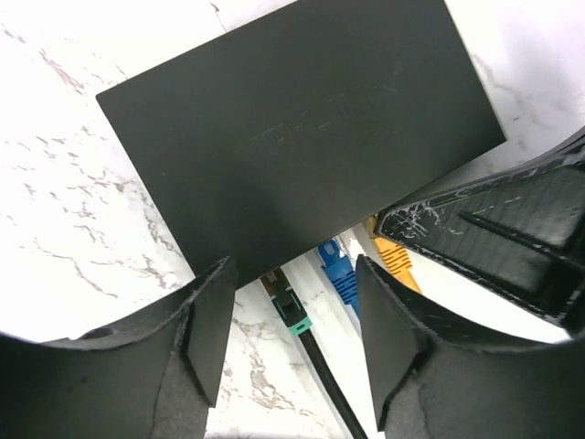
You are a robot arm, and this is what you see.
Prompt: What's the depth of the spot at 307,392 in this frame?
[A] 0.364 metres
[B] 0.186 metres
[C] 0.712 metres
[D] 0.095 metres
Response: B

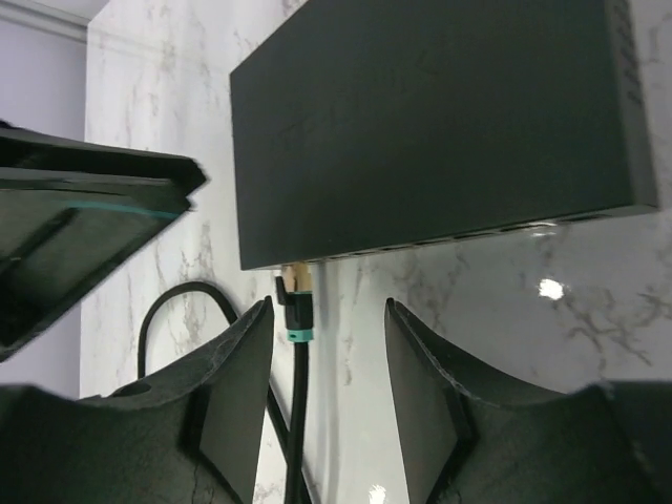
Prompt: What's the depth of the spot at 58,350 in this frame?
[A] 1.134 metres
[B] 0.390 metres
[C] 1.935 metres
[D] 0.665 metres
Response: D

